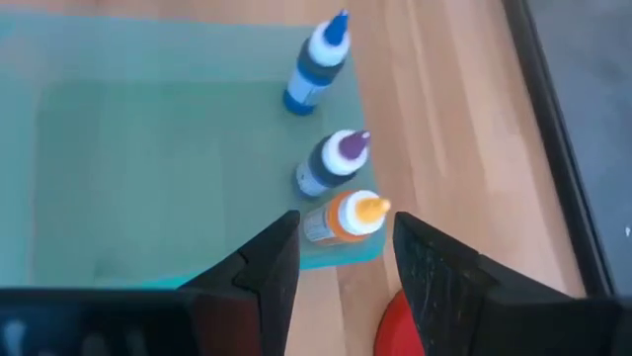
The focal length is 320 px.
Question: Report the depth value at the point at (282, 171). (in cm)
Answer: That's 29.3 centimeters.

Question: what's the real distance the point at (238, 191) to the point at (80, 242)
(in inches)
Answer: Looks like 4.8 inches.

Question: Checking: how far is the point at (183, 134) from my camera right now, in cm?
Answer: Looks like 27.6 centimeters.

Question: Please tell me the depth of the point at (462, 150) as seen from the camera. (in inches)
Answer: Somewhere near 14.1 inches.

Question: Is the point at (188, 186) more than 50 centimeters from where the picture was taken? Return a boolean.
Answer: false

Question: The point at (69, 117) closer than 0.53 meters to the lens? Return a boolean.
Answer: true

